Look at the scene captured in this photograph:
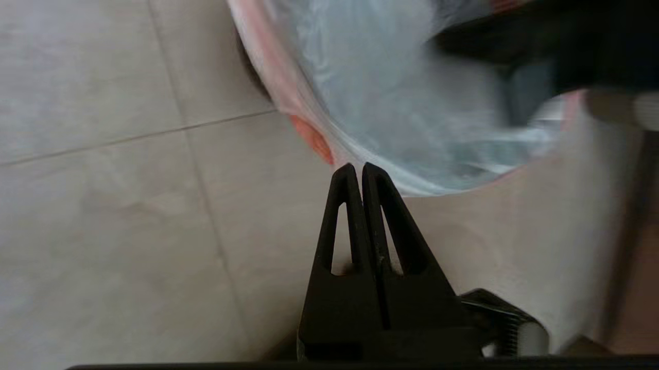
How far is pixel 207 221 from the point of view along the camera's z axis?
44.5cm

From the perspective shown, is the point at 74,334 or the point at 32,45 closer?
the point at 32,45

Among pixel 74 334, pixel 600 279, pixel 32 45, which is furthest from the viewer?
pixel 600 279

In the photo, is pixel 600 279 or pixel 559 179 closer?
pixel 559 179

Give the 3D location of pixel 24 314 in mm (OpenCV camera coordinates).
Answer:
(-345, 142, 381)

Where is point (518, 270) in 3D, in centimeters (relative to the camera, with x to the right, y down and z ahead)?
(48.6, 20.6, 84.6)

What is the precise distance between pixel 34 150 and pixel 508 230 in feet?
2.858

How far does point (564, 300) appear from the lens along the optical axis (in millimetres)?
1013

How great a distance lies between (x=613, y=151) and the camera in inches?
37.20

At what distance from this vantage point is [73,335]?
40.9cm

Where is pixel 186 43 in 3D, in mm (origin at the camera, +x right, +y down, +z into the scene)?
(-160, -167, 379)

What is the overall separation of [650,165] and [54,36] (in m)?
1.395

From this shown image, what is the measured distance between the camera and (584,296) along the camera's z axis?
42.45 inches

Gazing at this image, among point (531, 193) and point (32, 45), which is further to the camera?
point (531, 193)

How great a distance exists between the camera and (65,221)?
374 millimetres

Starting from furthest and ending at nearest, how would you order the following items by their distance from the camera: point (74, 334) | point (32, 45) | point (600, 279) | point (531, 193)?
point (600, 279)
point (531, 193)
point (74, 334)
point (32, 45)

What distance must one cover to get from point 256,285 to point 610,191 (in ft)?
3.566

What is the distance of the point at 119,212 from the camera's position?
1.299 feet

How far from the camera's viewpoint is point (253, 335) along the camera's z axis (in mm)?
526

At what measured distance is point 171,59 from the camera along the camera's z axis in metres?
0.377

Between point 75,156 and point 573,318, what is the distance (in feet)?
4.484

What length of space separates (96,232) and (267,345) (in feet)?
1.009

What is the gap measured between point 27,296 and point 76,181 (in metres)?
0.145
